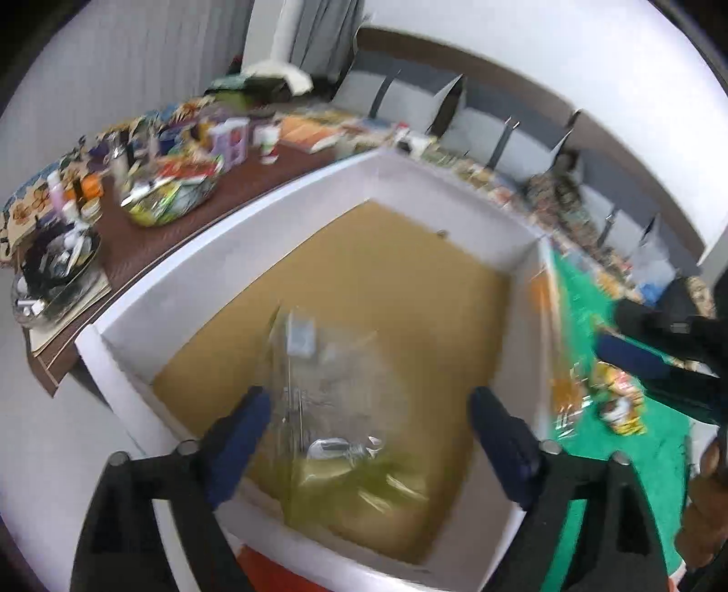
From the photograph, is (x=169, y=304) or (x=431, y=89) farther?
(x=431, y=89)

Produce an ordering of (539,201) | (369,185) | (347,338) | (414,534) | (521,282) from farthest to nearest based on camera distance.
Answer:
(539,201)
(369,185)
(521,282)
(347,338)
(414,534)

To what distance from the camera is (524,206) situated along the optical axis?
957mm

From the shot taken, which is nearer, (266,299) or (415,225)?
(266,299)

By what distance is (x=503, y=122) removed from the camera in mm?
991

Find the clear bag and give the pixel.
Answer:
(337, 410)

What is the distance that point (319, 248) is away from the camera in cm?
36.5

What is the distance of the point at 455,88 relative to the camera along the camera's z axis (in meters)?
1.049

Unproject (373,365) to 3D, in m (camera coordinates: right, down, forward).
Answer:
(0.006, 0.053, 0.279)

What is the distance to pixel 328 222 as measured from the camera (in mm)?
400

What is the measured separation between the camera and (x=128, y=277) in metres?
0.354

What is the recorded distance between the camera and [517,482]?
64 millimetres

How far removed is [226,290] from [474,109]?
140.1 cm

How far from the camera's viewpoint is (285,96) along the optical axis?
3.505 ft

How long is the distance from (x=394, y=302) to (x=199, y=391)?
238 millimetres

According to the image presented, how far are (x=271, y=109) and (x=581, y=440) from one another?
159.2 cm

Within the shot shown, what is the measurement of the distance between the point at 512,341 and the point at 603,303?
0.485 m

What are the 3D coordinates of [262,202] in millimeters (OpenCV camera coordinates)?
(-109, -115, 261)
